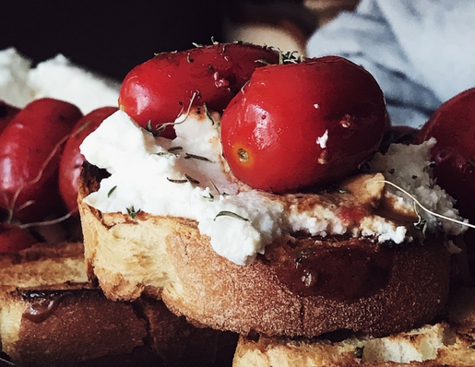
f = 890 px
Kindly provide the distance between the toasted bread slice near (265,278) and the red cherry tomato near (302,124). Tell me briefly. 27 mm
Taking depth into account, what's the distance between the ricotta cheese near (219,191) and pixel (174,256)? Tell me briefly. Somewhere around 14 mm.
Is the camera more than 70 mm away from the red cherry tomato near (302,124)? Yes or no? yes
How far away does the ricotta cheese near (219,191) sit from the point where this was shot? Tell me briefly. Its depth is about 155 mm.
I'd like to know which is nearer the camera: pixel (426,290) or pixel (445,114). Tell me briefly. pixel (426,290)
